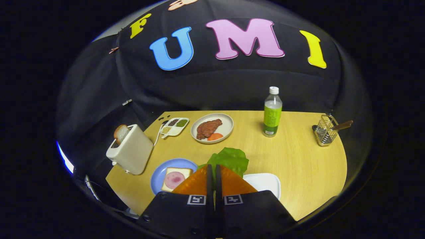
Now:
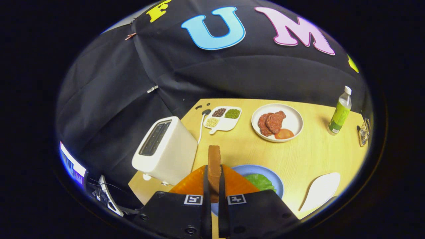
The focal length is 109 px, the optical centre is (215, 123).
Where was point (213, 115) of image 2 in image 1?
[168, 124]
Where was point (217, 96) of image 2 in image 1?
[176, 109]
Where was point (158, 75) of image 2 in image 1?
[131, 90]
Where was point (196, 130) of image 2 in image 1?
[154, 136]
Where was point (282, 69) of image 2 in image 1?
[223, 82]
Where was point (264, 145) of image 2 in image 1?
[198, 146]
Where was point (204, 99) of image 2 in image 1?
[166, 112]
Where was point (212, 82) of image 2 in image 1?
[171, 97]
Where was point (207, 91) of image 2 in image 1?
[169, 105]
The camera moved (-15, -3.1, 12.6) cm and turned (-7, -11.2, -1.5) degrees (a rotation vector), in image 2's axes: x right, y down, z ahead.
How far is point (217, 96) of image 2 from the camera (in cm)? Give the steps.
Match in image 1: (176, 109)
Lens distortion: too large to triangulate
Depth: about 69.4 cm
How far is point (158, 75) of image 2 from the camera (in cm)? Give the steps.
Match in image 1: (131, 90)
Lens distortion: too large to triangulate
Depth: about 70.6 cm
